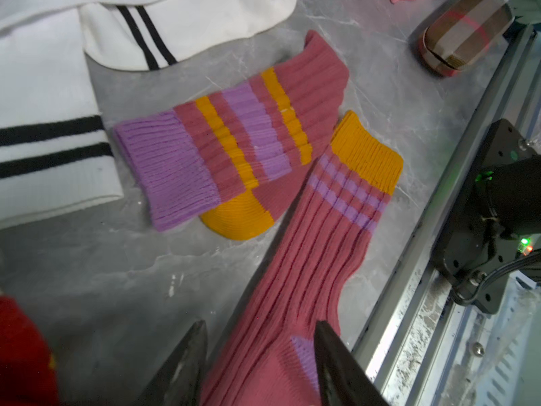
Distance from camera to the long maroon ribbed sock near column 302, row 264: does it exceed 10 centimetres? yes
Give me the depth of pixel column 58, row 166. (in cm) 13 centimetres
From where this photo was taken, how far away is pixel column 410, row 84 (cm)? 25 centimetres
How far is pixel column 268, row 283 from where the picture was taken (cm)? 15 centimetres
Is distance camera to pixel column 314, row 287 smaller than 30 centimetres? yes
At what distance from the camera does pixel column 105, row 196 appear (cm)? 13 centimetres
